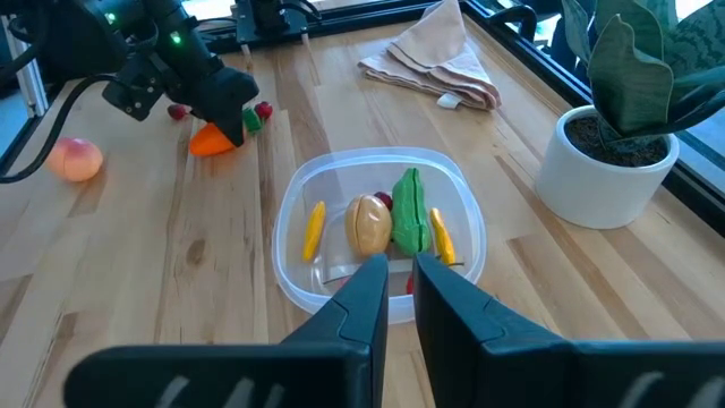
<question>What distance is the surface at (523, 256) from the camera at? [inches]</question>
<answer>13.5 in</answer>
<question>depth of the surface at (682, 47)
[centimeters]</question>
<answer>27.2 cm</answer>
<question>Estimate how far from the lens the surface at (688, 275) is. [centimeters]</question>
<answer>31.8 cm</answer>
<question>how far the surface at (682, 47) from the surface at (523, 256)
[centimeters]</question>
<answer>20.1 cm</answer>
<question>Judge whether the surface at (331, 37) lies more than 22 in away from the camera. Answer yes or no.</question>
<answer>yes</answer>
